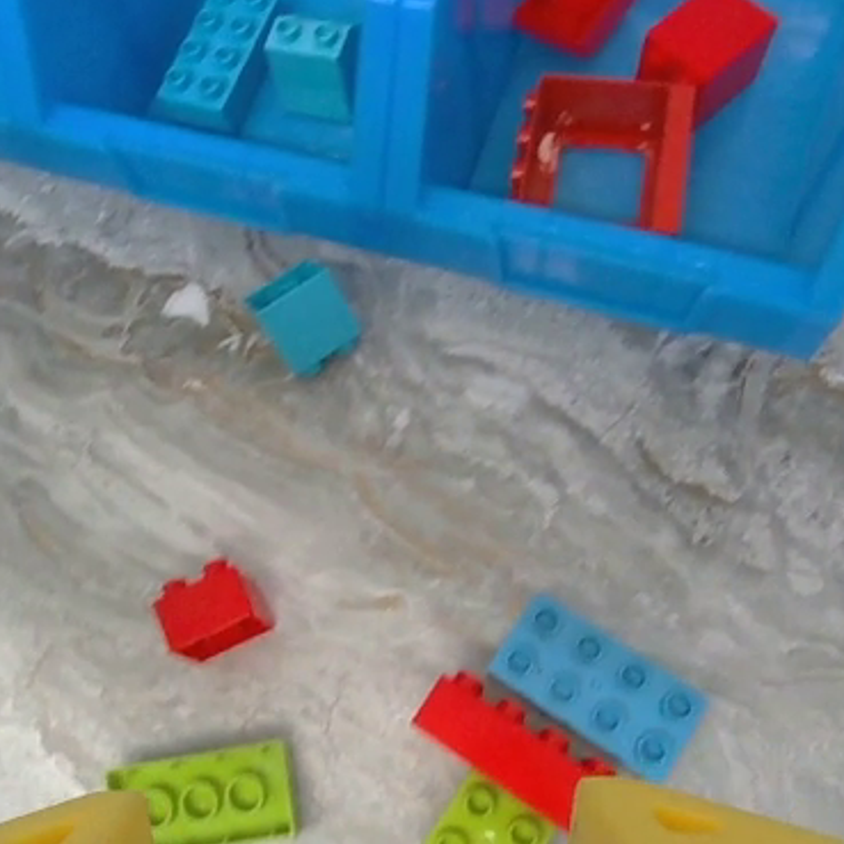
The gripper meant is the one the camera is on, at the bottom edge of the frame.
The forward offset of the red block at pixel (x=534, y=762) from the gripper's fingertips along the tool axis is 13.9 centimeters.
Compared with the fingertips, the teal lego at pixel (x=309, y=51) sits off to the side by 1.6 centimeters to the left.
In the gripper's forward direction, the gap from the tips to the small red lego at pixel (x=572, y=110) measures 31.4 centimeters.
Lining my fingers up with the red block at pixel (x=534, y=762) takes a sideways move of 5.5 centimeters to the right.
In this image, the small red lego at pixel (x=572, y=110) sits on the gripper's right.
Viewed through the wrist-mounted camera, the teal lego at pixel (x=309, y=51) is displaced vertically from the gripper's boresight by 7.8 centimeters up.
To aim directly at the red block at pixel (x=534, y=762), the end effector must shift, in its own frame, down.
